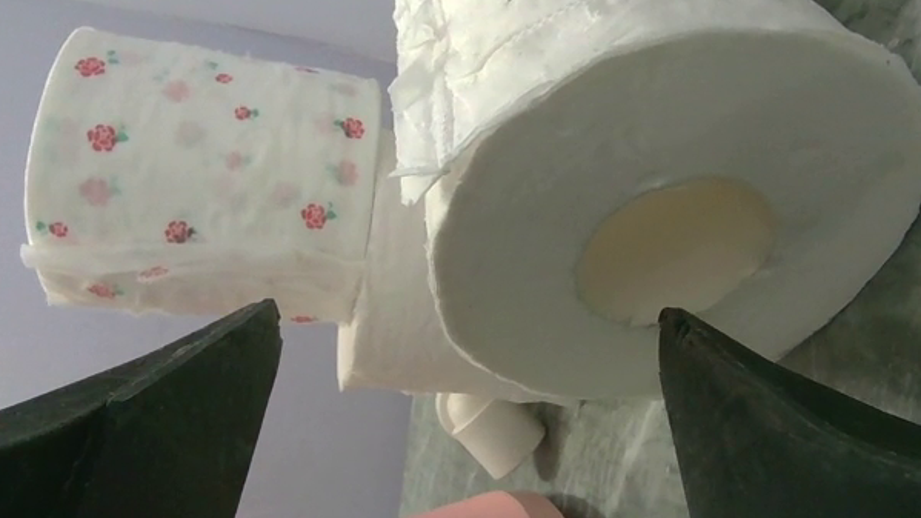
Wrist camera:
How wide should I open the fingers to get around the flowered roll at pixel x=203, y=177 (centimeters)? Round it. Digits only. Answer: 11
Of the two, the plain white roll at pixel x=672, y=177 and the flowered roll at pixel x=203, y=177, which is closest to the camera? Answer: plain white roll
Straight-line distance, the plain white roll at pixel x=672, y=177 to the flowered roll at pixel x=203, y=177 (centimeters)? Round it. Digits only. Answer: 18
